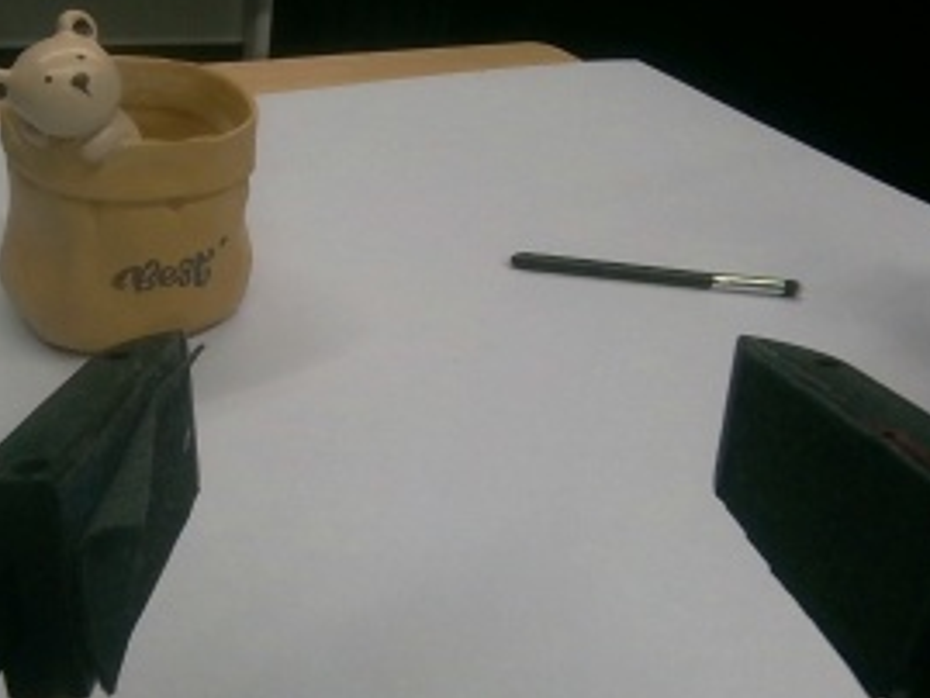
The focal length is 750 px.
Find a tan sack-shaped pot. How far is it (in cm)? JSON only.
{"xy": [126, 243], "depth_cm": 22.7}
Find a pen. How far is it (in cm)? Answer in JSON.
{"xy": [544, 264], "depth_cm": 35.0}
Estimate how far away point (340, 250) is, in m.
0.333
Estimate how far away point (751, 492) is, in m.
0.094
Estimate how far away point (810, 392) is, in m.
0.084
